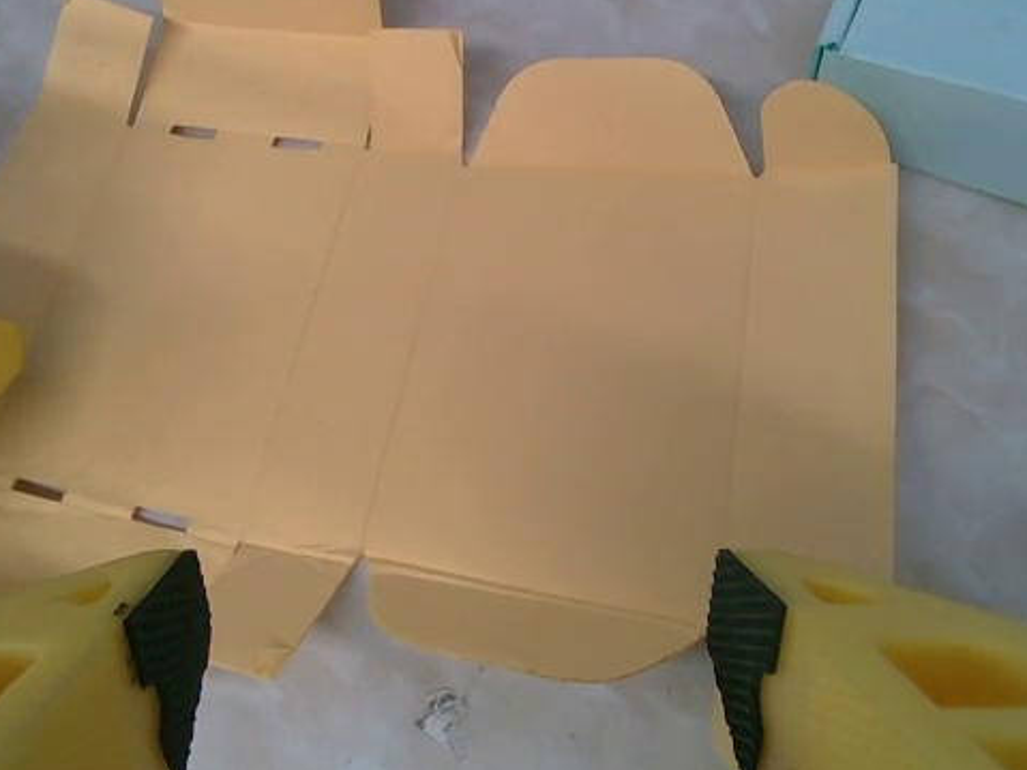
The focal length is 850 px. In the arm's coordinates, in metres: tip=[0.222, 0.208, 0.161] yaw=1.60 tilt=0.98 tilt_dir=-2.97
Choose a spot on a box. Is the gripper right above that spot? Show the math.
Box: pixel (985, 13)
Where the gripper would land: (576, 679)
Offset right in the image: about 0.135 m
Offset up in the image: about 0.170 m
Image right, in the arm's axes = (cos(yaw), sin(yaw)) = (cos(1.60), sin(1.60)) = (-0.029, 1.000)
Image up, in the arm's axes = (-sin(yaw), cos(yaw)) = (-1.000, -0.029)
Move = offset right * image right + offset up * image up = 0.135 * (-0.029, 1.000) + 0.170 * (-1.000, -0.029) = (-0.174, 0.130) m
Target = tip + move = (0.222, 0.208) + (-0.174, 0.130) = (0.048, 0.338) m
Length of the move = sqrt((-0.174)^2 + 0.130^2) = 0.217 m
Lined up (within 0.02 m)? 0.217 >= 0.02, so no
